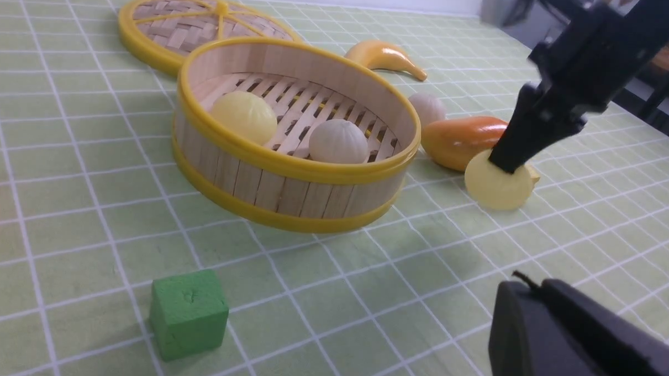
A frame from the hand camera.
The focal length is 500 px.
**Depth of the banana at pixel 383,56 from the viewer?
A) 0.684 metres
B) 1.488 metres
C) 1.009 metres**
A) 0.684 metres

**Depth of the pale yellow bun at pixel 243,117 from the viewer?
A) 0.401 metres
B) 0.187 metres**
A) 0.401 metres

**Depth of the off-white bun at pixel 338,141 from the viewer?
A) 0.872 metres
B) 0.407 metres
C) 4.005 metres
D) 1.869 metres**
B) 0.407 metres

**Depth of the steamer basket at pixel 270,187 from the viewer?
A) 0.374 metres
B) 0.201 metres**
A) 0.374 metres

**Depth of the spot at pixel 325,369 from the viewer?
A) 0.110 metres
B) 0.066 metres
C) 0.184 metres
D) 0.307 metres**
D) 0.307 metres

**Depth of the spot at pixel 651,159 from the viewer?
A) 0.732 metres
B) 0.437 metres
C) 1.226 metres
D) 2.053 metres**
A) 0.732 metres

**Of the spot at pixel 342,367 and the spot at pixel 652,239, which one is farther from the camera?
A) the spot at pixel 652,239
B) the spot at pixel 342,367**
A) the spot at pixel 652,239

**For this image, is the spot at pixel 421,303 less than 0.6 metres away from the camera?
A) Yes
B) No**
A) Yes

